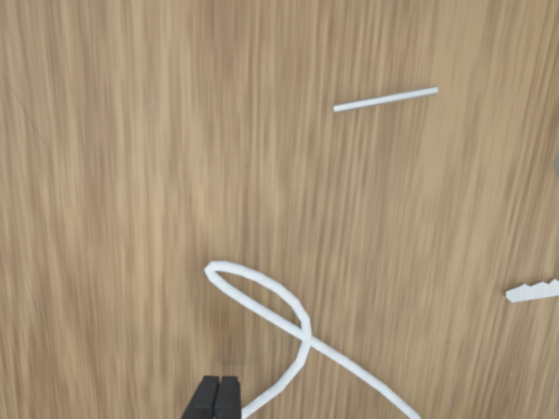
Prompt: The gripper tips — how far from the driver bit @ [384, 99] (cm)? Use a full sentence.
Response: Measured from the fingertips, the driver bit @ [384, 99] is 13.8 cm away.

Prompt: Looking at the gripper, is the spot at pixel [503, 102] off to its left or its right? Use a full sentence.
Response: Measured against the claw, the spot at pixel [503, 102] lies right.

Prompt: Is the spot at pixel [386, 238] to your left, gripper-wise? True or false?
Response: False

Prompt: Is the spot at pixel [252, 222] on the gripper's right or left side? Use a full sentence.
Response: With respect to the fingers, the spot at pixel [252, 222] is located on the right.

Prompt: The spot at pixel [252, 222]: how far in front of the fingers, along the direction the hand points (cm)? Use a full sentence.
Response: Moving straight along its axis, the tool tip reaches the level of the spot at pixel [252, 222] after 1.4 cm.

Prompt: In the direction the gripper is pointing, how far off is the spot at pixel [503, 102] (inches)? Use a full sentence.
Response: The approach depth from the fingertips to the spot at pixel [503, 102] is about 0.6 in.

